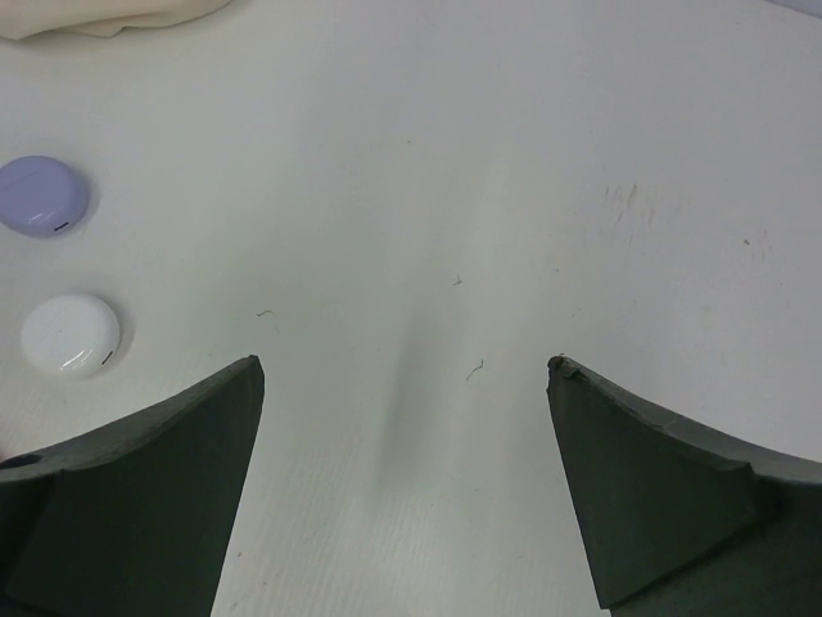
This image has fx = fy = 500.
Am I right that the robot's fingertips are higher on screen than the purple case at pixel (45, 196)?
No.
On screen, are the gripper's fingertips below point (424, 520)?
No.
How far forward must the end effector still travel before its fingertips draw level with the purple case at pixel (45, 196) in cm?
About 15.3 centimeters.
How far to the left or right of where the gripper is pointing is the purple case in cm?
Left: 21.1 centimeters.
